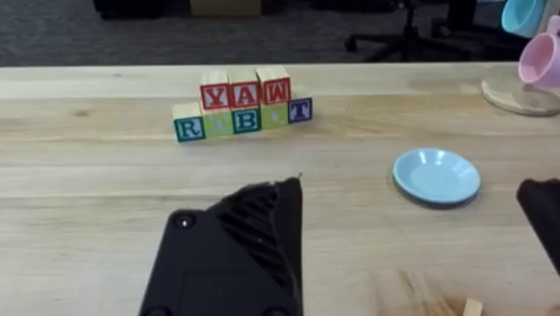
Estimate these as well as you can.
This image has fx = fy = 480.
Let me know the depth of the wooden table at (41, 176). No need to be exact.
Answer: 19 inches
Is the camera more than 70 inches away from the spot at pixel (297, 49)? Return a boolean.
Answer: true
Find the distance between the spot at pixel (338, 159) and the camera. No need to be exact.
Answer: 19 inches
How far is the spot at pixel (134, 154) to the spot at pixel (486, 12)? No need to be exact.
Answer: 115 inches
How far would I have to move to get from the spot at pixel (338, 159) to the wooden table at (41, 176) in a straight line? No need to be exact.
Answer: 12 inches
